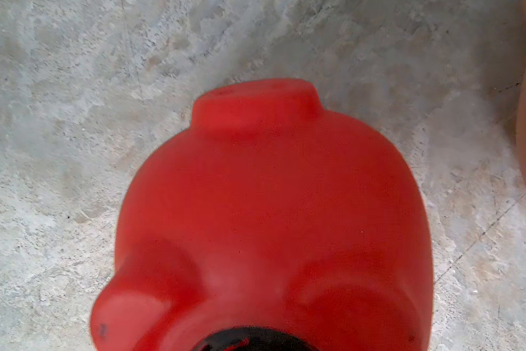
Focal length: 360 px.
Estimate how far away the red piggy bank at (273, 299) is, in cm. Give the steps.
Real span ≈ 8.3 cm
Edges: (101, 292), (431, 306)
Apparent span = √((431 - 101)² + (306 - 292)²) = 330 px
Distance = focal length · real span / apparent span = 360 · 8.3 / 330 = 9.1 cm
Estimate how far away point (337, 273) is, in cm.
8.3
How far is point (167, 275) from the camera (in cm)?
8.5
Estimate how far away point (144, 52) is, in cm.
18.8
